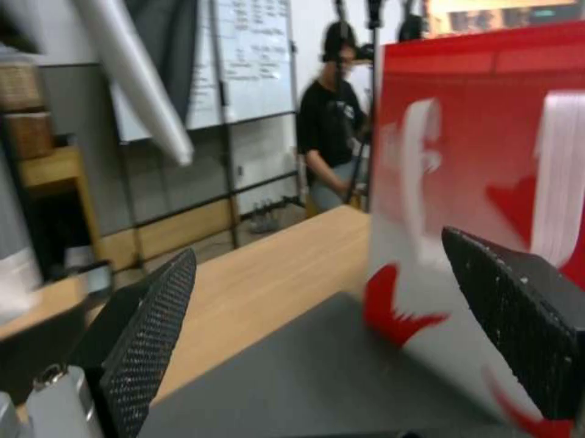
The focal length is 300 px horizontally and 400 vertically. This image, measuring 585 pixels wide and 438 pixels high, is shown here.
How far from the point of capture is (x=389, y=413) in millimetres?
361

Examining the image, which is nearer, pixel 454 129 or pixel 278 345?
pixel 454 129

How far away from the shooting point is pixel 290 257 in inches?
25.31

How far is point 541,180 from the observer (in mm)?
189

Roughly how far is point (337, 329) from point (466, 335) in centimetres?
23.1

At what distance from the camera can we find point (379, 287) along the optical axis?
33.8 centimetres

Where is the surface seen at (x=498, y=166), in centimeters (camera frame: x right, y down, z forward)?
(14.5, -2.8, 20.8)

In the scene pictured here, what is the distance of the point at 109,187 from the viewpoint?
7.182ft

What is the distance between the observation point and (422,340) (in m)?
0.301

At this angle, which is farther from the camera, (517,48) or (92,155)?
(92,155)

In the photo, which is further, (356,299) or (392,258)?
(356,299)

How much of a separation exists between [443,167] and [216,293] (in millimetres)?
438

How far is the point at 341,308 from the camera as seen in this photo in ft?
1.667

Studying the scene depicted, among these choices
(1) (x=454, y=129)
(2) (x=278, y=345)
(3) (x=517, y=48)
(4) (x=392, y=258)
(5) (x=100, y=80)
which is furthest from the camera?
(5) (x=100, y=80)

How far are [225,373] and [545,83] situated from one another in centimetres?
40.9

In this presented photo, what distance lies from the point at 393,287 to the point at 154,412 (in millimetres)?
316

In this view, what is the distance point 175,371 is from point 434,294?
0.350 m

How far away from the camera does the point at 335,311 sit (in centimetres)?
50.4

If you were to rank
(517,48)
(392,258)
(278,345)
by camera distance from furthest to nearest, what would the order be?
(278,345) > (392,258) > (517,48)

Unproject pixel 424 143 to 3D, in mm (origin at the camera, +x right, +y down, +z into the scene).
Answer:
(111, -49, 251)

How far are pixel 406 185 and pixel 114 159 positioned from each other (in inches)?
92.79

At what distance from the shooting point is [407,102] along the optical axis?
0.258 metres

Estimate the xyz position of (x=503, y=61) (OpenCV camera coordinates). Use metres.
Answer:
(0.137, -0.078, 0.192)
